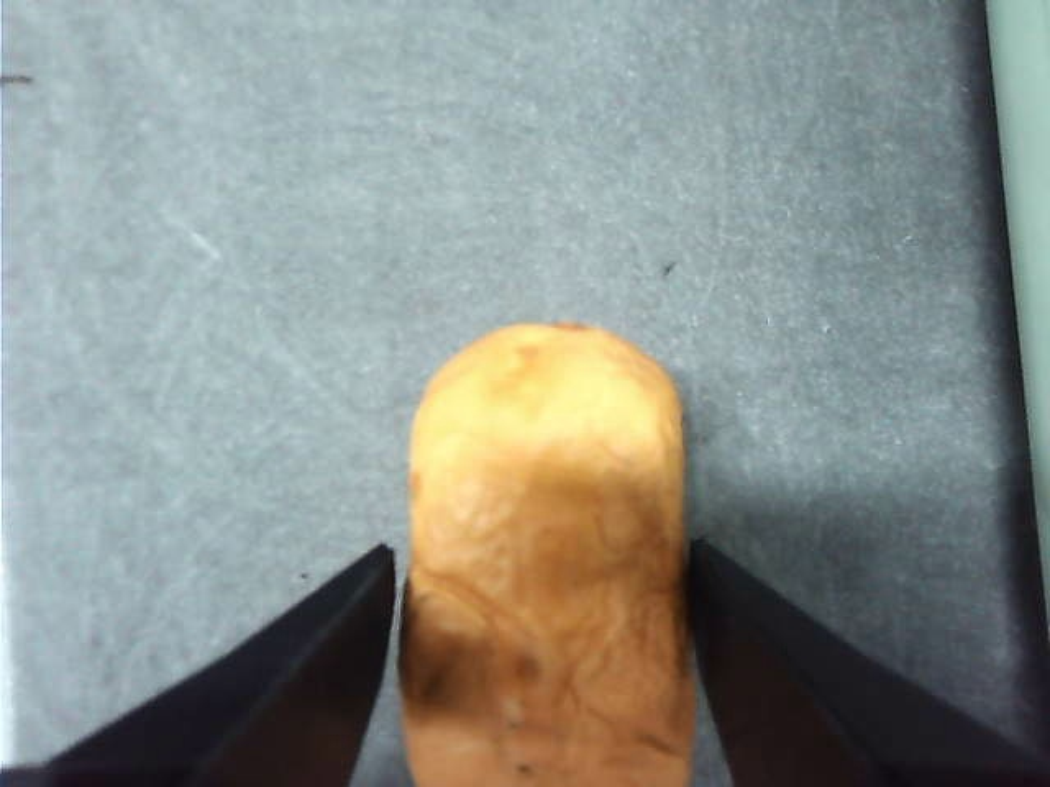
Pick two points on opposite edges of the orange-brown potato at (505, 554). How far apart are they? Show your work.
Real size ≈ 4.3 cm
Edge pixels: (409, 554), (684, 554)
Size in pixels = 684 − 409 = 275 px
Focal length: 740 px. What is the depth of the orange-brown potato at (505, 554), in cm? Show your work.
Depth = focal length × real size ÷ size in pixels = 740 × 4.3 ÷ 275 = 11.6 cm
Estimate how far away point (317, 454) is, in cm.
15.2
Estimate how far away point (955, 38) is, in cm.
17.1
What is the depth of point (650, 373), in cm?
12.3
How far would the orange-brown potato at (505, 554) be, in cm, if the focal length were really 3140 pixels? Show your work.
Depth = focal length × real size ÷ size in pixels = 3140 × 4.3 ÷ 275 = 49.1 cm
